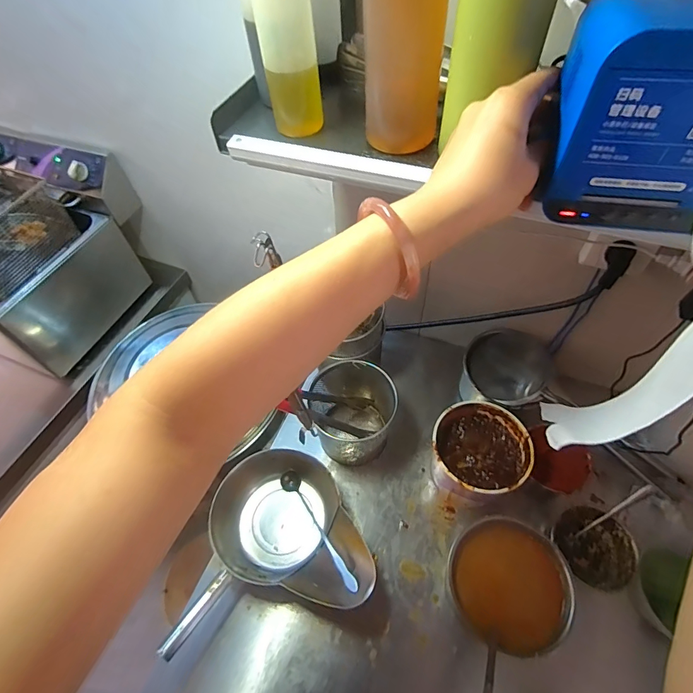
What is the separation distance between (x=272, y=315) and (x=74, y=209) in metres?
0.950

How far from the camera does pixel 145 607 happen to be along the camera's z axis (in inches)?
43.77

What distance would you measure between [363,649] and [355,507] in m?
0.211

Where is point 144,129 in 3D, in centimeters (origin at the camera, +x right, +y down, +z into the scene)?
(-75.5, -81.1, 148.9)

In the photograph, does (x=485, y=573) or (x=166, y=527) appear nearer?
(x=166, y=527)

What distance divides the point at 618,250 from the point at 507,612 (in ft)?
1.833

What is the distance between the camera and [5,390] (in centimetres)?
105.7

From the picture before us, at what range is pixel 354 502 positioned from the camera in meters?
0.748

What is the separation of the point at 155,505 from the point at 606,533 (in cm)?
72.3

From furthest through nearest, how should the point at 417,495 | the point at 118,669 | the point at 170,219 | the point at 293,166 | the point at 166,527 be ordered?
the point at 170,219
the point at 118,669
the point at 417,495
the point at 293,166
the point at 166,527

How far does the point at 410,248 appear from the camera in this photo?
9.92 inches

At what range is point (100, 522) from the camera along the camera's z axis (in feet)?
0.640

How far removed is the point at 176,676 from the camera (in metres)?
0.617

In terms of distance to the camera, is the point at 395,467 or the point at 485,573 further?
the point at 395,467

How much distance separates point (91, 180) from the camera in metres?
0.917

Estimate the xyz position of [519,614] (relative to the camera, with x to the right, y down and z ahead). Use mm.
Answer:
(253, 392, 584)

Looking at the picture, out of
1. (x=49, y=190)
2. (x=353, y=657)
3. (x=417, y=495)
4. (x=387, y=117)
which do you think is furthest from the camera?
(x=49, y=190)

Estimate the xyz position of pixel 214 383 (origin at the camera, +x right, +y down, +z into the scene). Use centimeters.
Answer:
(-7.9, 2.2, 23.8)

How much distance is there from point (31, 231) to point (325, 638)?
1027mm

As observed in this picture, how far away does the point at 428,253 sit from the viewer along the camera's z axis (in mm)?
274

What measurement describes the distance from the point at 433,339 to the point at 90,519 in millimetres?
833

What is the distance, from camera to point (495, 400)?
780 mm

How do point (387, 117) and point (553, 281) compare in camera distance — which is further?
point (553, 281)
